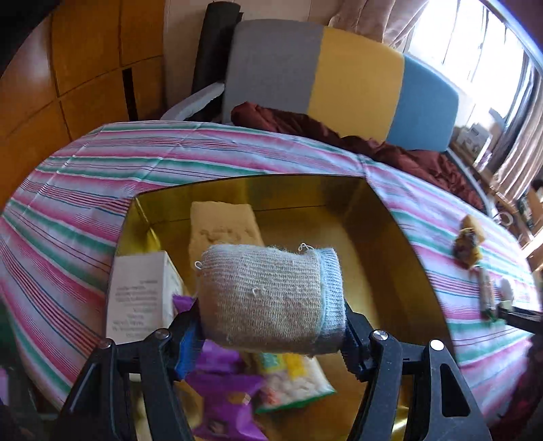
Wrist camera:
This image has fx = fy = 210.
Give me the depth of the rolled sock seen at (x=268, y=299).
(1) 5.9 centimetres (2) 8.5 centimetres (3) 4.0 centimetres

(2)

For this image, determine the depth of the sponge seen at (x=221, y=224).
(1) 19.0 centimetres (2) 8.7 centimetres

(1)

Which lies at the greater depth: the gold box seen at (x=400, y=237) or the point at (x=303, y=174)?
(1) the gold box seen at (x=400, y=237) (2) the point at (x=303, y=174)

(2)

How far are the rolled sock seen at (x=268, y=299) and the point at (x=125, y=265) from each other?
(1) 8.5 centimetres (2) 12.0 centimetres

(2)

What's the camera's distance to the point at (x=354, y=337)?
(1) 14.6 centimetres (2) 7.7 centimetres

(2)

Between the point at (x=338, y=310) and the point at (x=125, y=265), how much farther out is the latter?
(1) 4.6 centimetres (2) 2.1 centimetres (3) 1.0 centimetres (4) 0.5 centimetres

(1)

